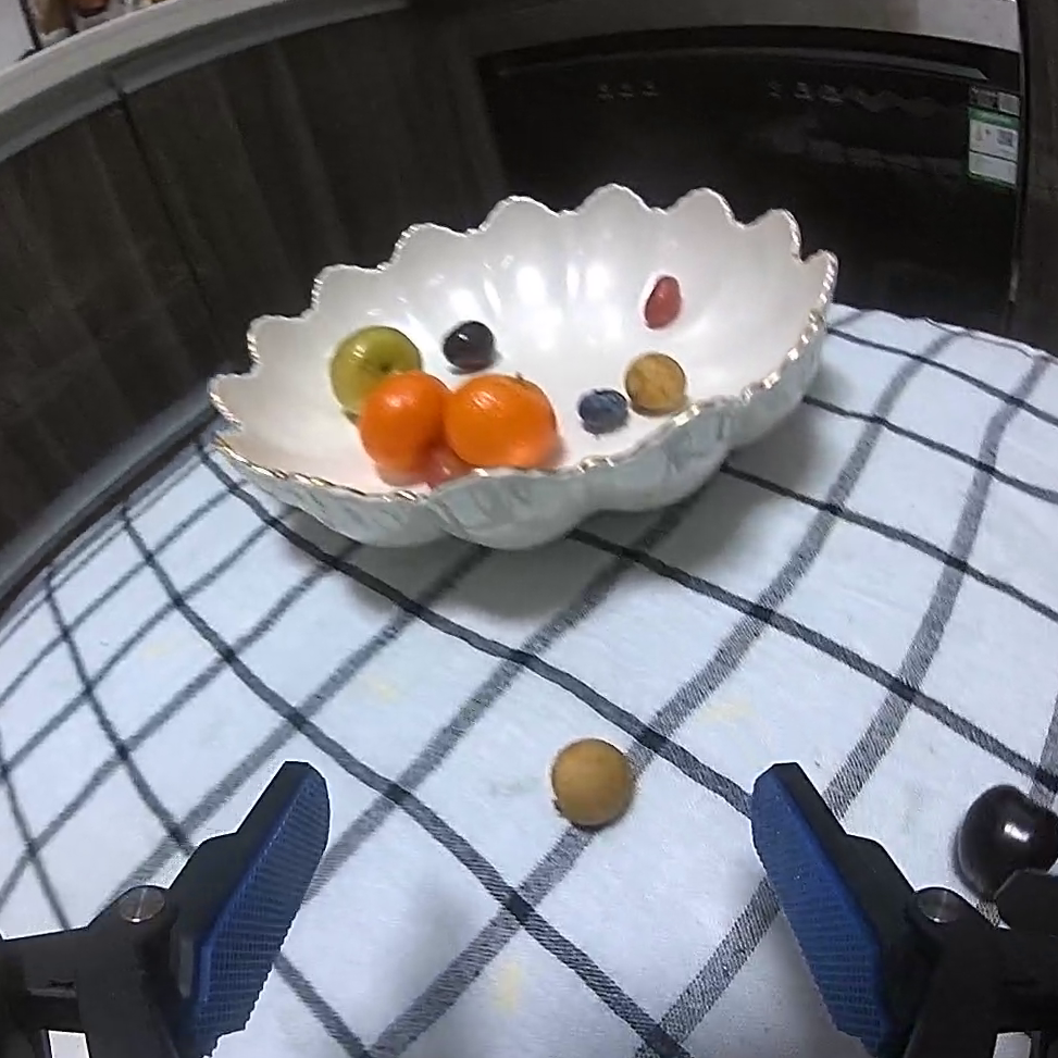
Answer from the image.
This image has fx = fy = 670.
Estimate the true distance between the oven at 763,139 and the white scalloped bowl at 664,469. In inches, please.
Roughly 20.6 in in a straight line.
How far is the small tan fruit at 593,781 located from the dark round fruit at 1008,837 in inches?
It's about 4.3 in.
For my lab report, what is the width of the small tan fruit at 593,781 in inches?
Around 0.9 in across.
Please tell me whether the oven at 763,139 or the small tan fruit at 593,781 is farther from the camera.
Looks like the oven.
